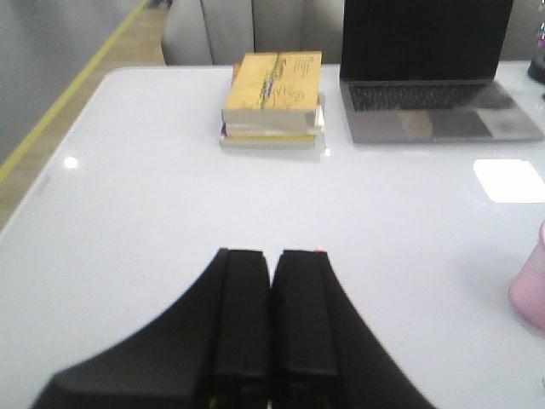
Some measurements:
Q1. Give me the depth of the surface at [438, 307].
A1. 445 millimeters.

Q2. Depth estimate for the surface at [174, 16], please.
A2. 1023 millimeters.

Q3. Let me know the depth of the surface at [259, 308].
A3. 90 millimeters.

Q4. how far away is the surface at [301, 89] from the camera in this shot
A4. 671 millimeters.

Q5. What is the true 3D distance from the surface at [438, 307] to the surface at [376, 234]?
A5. 112 millimeters.

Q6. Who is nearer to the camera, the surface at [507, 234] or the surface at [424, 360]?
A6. The surface at [424, 360].

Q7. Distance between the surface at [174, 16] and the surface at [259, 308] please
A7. 1058 millimeters.

